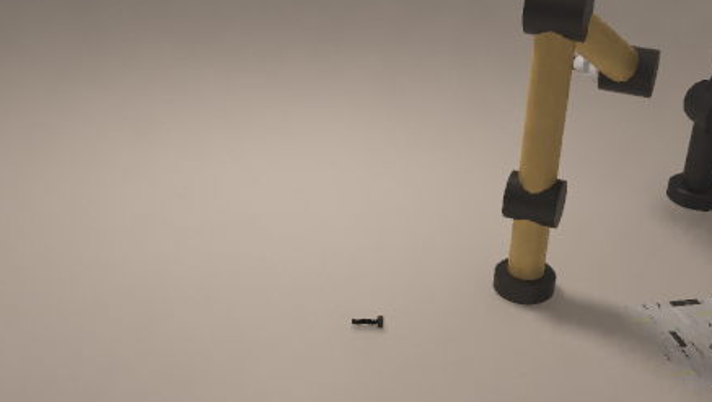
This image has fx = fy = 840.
Input: What distance separates the spot at pixel column 686, row 376 from the camera?
Output: 1.11 m
Input: What distance separates the spot at pixel column 652, row 332 from the camera?
Output: 1.21 m
Input: What distance separates the spot at pixel column 711, row 391 from the camera?
Output: 1.08 m
Input: What distance separates the spot at pixel column 691, row 197 from the camera?
Output: 1.57 m
